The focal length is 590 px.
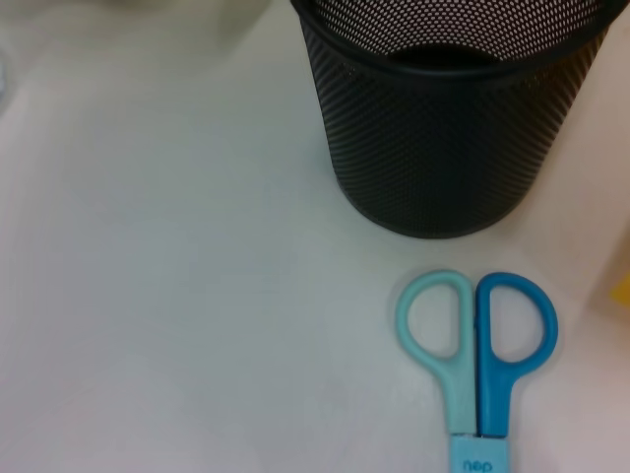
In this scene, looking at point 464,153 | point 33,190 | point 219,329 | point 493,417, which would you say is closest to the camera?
point 464,153

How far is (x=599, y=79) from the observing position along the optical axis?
233mm

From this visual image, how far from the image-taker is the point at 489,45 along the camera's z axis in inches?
8.94

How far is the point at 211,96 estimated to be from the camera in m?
0.25

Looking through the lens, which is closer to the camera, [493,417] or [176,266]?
[493,417]

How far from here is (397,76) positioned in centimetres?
12.9

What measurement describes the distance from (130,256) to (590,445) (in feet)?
0.57

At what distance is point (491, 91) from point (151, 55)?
178 millimetres

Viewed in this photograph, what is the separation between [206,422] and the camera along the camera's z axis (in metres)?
0.20

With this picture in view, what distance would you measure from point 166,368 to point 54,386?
41mm

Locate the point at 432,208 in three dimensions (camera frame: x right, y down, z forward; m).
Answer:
(0.036, -0.010, 0.194)

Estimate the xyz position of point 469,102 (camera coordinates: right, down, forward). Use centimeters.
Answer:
(3.3, -3.0, 13.6)

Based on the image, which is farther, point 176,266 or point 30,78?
point 30,78

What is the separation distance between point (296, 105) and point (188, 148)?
0.156 ft

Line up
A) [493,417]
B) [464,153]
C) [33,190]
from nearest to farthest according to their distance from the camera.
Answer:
[464,153] < [493,417] < [33,190]

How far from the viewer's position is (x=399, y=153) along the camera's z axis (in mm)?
164

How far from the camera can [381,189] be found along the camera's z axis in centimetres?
19.2

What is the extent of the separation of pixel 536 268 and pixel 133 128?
0.17 m

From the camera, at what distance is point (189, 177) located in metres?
0.24

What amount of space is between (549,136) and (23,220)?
199 mm

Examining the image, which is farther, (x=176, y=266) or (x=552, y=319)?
(x=176, y=266)

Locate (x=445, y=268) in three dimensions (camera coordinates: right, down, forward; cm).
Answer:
(4.5, 1.1, 21.4)

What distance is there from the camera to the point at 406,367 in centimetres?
20.4
